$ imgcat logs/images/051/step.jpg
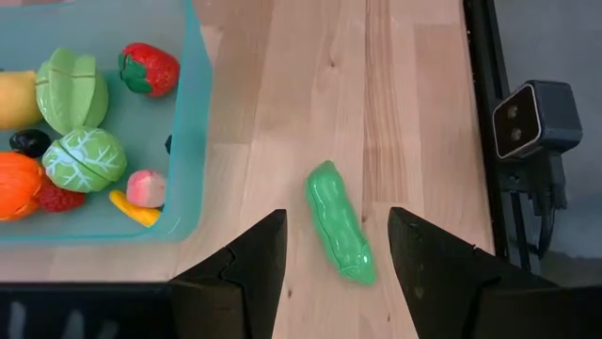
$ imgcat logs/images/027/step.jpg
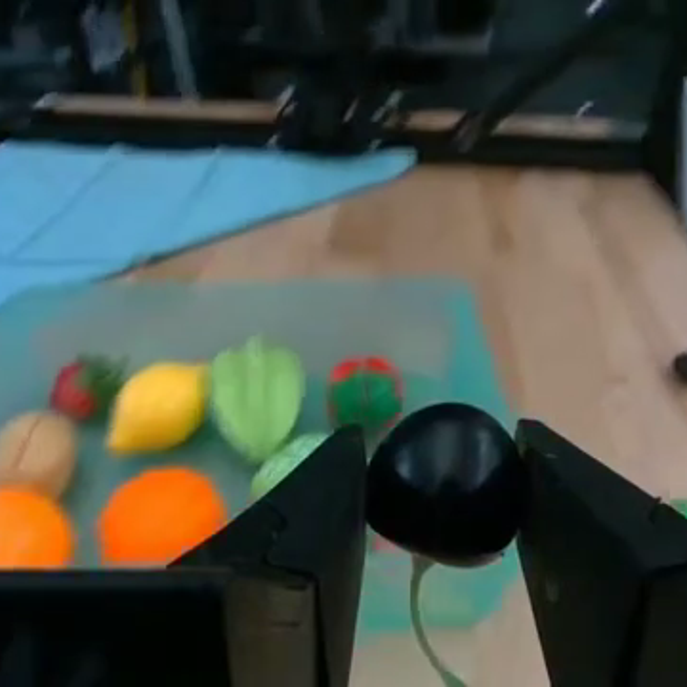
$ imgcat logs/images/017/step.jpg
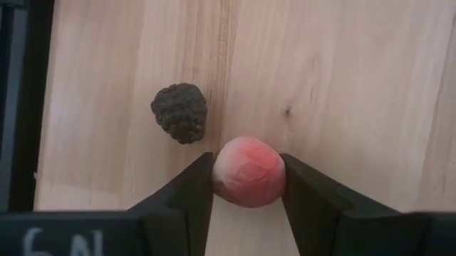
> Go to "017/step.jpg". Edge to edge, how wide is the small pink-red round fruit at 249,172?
Around 2.8 cm
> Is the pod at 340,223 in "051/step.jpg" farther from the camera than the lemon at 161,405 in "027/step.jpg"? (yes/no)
No
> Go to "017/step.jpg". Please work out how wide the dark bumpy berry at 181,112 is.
Around 2.1 cm
